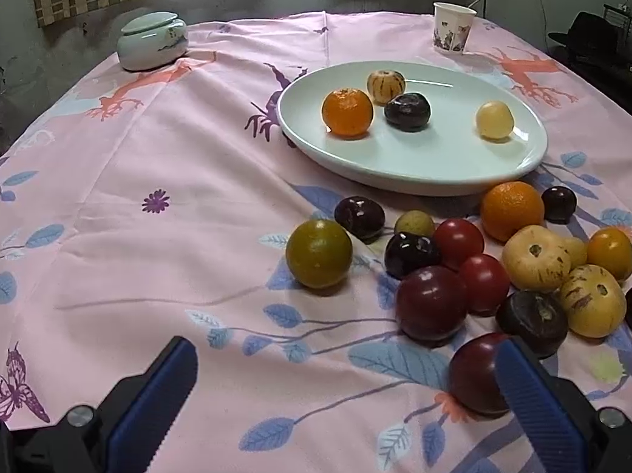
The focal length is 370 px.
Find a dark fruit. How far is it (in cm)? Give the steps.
Location: (430, 298)
Opposite edges: (431, 266), (431, 342)
Size in pixels = 342 − 266 = 76 px
Physical size ≈ 3.9 cm
Distance from the camera = focal length × physical size / size in pixels = 370 × 3.9 / 76 = 19.0 cm
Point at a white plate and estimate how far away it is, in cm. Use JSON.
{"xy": [444, 158], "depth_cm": 31.5}
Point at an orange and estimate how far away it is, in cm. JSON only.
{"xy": [512, 207], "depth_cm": 22.8}
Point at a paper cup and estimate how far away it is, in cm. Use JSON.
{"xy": [451, 19], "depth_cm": 51.1}
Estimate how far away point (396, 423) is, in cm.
15.0
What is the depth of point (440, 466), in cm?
13.3
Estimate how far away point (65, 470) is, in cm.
4.4
